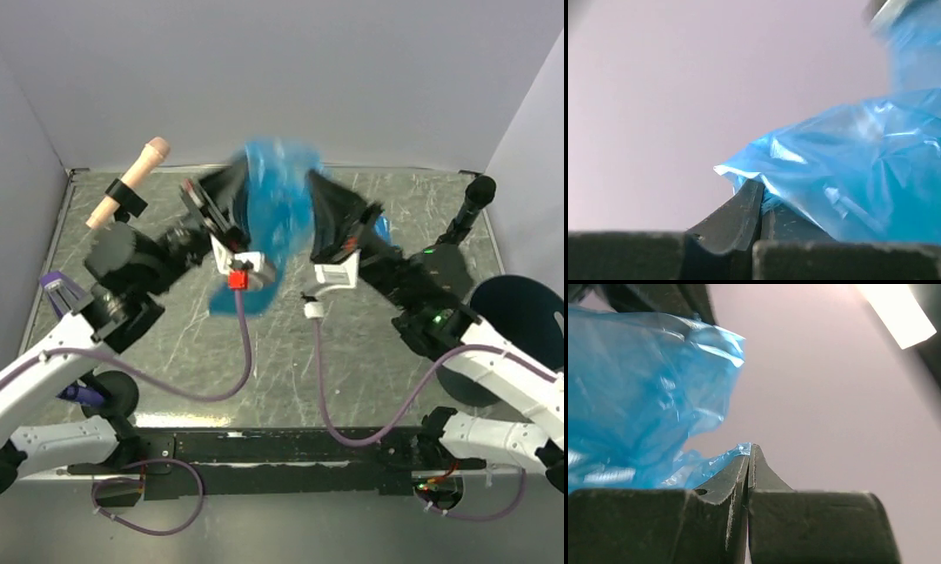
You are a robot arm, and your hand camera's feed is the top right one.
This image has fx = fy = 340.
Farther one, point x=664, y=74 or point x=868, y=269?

point x=664, y=74

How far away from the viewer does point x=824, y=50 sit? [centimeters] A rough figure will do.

65 centimeters

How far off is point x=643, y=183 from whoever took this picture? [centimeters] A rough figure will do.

67 centimeters

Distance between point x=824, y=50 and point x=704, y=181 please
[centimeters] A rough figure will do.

34 centimeters

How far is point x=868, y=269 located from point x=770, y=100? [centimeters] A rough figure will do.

63 centimeters

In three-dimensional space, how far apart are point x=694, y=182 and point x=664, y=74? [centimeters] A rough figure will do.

22 centimeters

